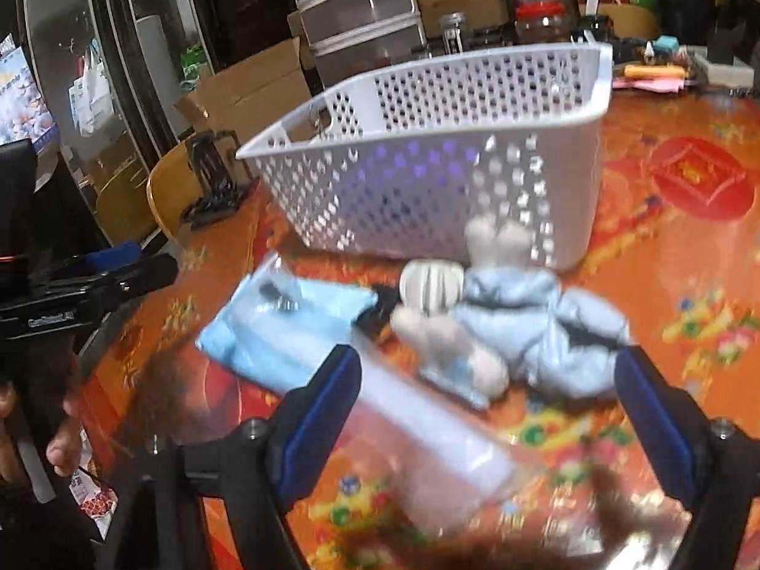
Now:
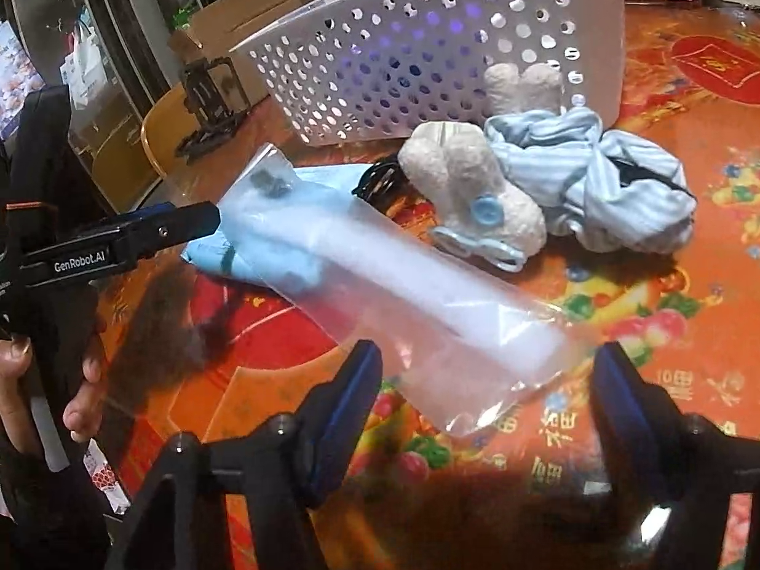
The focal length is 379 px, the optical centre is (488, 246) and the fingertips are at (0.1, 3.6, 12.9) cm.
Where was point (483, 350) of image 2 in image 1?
[454, 471]
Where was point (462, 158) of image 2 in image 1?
[439, 336]
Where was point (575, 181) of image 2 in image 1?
[532, 345]
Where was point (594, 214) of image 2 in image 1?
[545, 374]
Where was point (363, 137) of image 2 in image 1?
[359, 251]
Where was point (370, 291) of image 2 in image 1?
[363, 413]
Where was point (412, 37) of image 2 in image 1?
[403, 182]
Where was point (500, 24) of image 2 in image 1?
[480, 182]
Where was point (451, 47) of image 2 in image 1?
[436, 195]
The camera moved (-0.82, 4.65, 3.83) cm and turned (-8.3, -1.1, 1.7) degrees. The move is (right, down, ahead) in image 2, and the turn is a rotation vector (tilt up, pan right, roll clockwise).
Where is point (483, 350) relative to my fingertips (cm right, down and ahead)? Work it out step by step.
In image 1: (454, 471)
Lens distortion: too large to triangulate
Depth ≈ 13.5 cm
Right of the camera = (x − centre x) × depth ÷ focal length = (483 − 488) × 13.5 ÷ 379 = -0.2 cm
Down from the camera = (y − centre y) × depth ÷ focal length = (350 − 246) × 13.5 ÷ 379 = 3.7 cm
Offset = (right, down, depth) − fingertips = (-0.2, 3.7, 13.5) − (0.1, 3.6, 12.9) = (-0.3, 0.1, 0.6) cm
Would the fingertips close on that exact spot? maybe
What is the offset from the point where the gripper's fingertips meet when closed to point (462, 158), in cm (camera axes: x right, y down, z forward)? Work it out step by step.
In image 1: (439, 336)
Lens distortion: small
Corrected for the turn = (439, 336) rotated by (8.3, 1.1, -1.7) degrees = (449, 281)
Shift in y = 281 − 158 = 123 px
Pixels from centre = 281 − 246 = 35 px
Depth = (focal length × move down − pixels from centre × move ahead) ÷ shift = (379 × 4.65 − 35 × 3.83) ÷ 123 = (1762.35 − 134.05) ÷ 123 = 1628.3 ÷ 123 = 13.2 cm
Right of the camera = (x − centre x) × depth ÷ focal length = (462 − 488) × 13.2 ÷ 379 = -0.9 cm
Down from the camera = (y − centre y) × depth ÷ focal length = (158 − 246) × 13.2 ÷ 379 = -3.1 cm
Offset = (right, down, depth) − fingertips = (-0.9, -3.1, 13.2) − (0.1, 3.6, 12.9) = (-1.0, -6.7, 0.3) cm
Would the fingertips close on that exact spot? no
